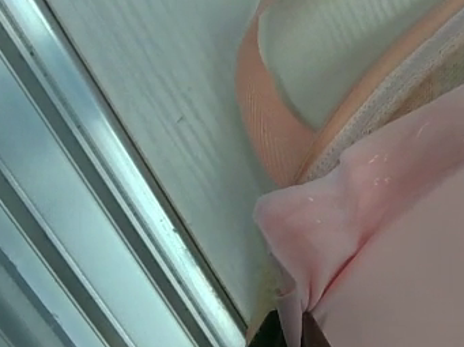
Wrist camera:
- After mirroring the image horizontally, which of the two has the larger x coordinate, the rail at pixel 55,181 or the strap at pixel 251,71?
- the rail
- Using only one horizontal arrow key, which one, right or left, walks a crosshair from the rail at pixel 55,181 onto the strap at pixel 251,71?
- right
